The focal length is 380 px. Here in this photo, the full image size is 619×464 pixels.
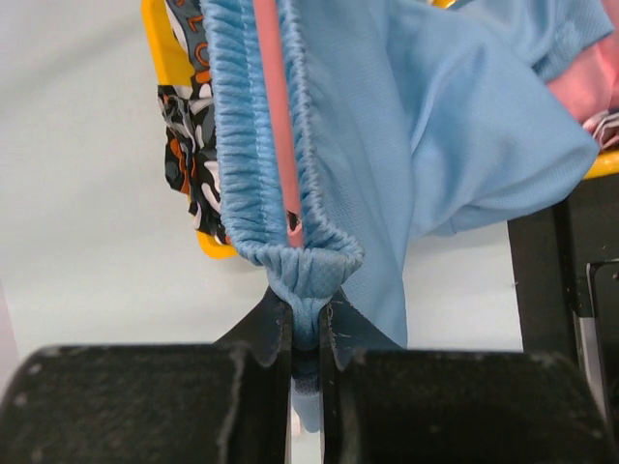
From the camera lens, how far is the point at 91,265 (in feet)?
1.634

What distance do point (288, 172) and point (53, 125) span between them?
0.523 metres

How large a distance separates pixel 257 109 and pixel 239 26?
0.026 meters

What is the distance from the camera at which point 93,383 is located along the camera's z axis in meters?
0.033

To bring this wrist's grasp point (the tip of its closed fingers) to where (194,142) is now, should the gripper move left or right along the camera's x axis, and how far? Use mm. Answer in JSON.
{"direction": "left", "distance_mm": 96}

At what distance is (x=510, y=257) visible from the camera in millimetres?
307

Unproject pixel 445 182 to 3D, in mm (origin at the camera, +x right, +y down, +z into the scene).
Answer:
(76, -30, 217)

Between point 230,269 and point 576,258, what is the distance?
1.046 ft

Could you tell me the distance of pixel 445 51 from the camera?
20.3cm

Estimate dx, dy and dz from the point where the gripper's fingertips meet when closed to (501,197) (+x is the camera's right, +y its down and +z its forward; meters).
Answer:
(0.113, -0.040, 0.071)

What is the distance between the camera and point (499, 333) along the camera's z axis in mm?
318

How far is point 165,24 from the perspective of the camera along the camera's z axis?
33.9cm

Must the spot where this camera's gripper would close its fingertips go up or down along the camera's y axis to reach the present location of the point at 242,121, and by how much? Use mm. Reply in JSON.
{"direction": "up", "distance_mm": 50}

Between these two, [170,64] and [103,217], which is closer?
[170,64]

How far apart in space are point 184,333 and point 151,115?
0.257 m

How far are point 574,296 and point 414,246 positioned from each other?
128mm

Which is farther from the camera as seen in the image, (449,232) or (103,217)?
(103,217)

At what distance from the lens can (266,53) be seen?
0.106m

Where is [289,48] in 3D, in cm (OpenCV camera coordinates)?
(-0.7, -5.3, 10.6)

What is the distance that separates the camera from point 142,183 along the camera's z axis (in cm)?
44.4

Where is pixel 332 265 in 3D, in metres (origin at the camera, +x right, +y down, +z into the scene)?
(0.005, 0.008, 0.100)

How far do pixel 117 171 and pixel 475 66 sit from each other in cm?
41.5

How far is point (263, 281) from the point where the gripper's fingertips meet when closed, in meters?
0.256

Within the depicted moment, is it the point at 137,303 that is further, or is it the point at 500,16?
the point at 137,303

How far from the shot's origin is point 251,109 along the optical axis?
110 millimetres

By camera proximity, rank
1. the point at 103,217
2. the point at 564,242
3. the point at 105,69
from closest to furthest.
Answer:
the point at 564,242 < the point at 105,69 < the point at 103,217

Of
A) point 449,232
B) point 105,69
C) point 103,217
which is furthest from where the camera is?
point 103,217
